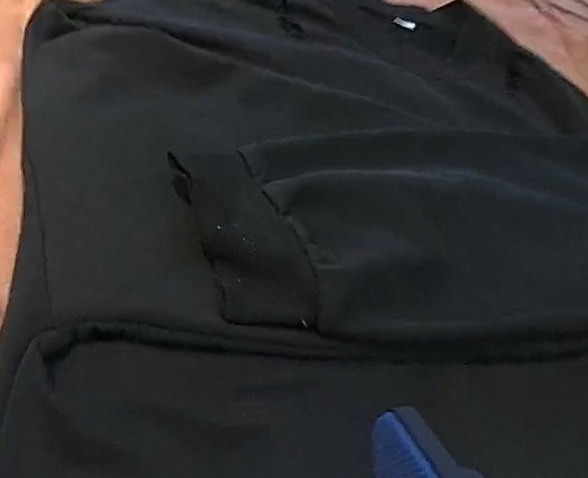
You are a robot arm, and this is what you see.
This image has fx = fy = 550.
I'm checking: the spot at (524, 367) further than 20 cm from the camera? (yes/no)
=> Yes.
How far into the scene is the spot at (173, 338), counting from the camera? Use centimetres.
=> ~24.0 cm.
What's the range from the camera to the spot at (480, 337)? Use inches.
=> ~11.4 in.
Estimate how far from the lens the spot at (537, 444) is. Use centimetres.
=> ~27.4 cm.
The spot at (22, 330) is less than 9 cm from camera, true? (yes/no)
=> No.
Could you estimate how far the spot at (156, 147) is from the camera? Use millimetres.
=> ~304 mm.
